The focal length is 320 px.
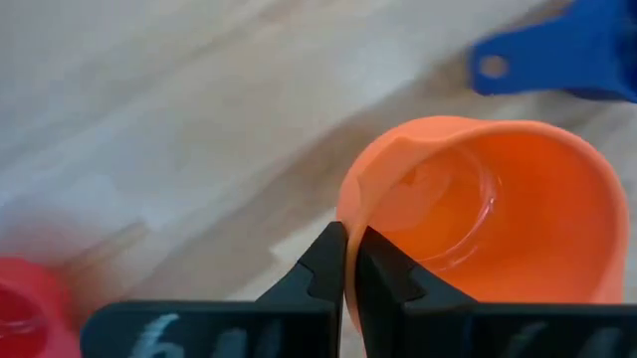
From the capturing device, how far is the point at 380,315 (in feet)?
0.232

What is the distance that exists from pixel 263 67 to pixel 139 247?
12.2 cm

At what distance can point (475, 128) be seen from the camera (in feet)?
0.299

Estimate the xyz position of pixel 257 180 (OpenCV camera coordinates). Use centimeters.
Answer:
(-3.6, -0.1, 18.5)

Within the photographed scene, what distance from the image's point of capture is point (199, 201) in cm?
18.2

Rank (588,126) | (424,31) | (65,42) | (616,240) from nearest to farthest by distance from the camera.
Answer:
(616,240), (65,42), (424,31), (588,126)

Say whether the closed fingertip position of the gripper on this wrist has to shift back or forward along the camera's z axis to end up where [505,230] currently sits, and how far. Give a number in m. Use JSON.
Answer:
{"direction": "forward", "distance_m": 0.024}

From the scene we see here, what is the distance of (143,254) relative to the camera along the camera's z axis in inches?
7.19

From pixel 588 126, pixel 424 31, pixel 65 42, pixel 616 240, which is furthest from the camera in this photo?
pixel 588 126

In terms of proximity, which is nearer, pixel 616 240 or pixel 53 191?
pixel 616 240

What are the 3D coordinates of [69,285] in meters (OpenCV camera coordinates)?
(-0.140, 0.058, 0.178)

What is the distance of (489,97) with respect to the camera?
0.200 meters

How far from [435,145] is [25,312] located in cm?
21.2

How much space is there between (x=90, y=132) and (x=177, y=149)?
0.043 metres

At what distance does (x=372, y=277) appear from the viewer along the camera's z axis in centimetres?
7.6

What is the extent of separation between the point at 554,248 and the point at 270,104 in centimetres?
14.4

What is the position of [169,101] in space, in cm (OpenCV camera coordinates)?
(-7.8, -4.1, 16.6)

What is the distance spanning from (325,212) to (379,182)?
0.333ft

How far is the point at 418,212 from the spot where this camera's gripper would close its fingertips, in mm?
47

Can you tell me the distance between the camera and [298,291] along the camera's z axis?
61mm

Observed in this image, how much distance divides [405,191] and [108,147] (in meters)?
0.150

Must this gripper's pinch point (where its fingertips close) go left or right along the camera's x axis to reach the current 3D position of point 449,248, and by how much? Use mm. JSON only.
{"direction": "right", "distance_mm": 47}

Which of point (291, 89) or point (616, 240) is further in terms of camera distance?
point (291, 89)

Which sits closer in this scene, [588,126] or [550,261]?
[550,261]

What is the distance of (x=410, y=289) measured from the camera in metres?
0.063

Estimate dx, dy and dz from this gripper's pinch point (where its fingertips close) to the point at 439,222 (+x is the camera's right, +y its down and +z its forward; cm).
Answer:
(4.3, -0.1, 3.4)

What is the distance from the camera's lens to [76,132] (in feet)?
0.529
